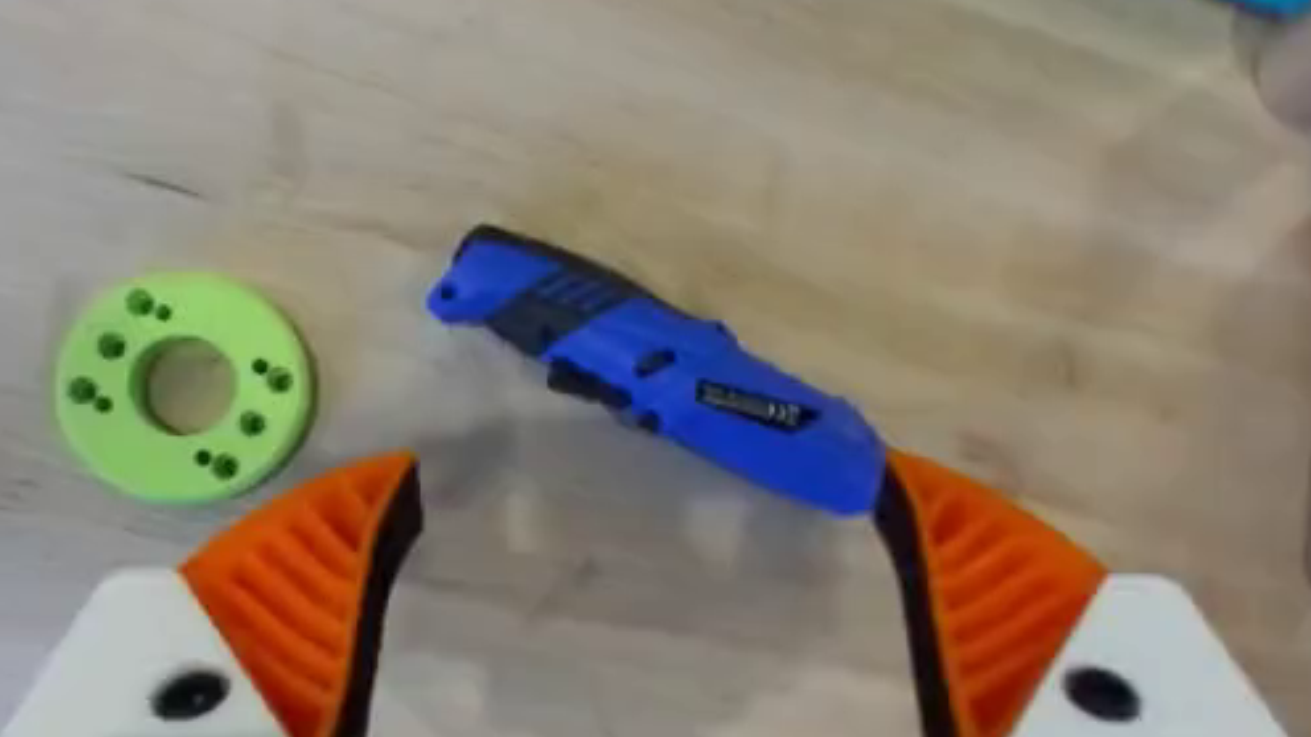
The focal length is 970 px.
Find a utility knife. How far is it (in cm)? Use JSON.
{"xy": [651, 402], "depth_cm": 37.2}
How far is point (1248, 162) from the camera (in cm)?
48.5
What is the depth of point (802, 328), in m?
0.43
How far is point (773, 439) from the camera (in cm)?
37.3
